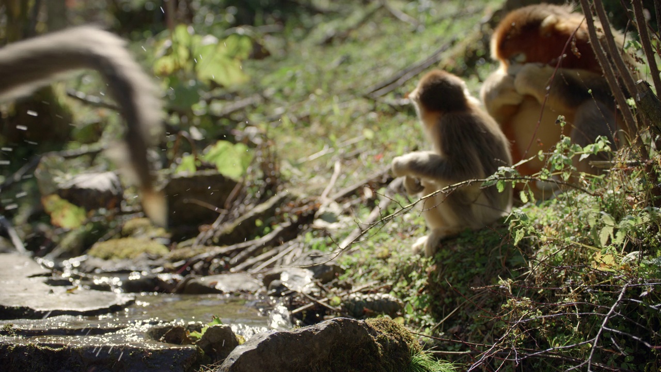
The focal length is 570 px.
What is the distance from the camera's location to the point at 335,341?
276 cm

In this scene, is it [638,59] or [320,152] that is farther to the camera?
[320,152]

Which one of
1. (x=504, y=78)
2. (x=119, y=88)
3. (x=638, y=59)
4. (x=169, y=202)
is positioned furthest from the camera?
(x=169, y=202)

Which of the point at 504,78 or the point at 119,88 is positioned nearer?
the point at 119,88

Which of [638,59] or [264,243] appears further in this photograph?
[264,243]

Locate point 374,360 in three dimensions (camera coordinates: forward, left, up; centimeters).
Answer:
(288, -22, -88)

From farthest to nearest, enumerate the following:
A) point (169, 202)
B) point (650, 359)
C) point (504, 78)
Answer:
point (169, 202) > point (504, 78) > point (650, 359)

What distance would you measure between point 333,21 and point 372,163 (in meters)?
8.98

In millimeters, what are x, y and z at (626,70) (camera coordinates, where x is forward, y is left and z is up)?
(3102, -1619, 634)

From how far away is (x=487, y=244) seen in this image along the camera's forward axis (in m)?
4.00

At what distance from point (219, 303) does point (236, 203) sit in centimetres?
198

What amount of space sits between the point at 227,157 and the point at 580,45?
3784 mm

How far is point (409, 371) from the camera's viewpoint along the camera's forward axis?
3014mm

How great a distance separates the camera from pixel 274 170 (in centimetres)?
657

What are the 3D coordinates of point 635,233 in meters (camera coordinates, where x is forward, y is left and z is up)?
(3.02, -1.62, -0.25)

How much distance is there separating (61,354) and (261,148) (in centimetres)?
395

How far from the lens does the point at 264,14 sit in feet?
51.1

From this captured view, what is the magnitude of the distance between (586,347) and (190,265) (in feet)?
11.9

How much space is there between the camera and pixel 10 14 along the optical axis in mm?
8453

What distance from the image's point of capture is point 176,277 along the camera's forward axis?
5.09 metres

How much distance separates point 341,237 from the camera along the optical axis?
527cm

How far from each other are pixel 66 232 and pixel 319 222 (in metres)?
3.14

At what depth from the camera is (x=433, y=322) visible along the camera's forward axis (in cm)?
369
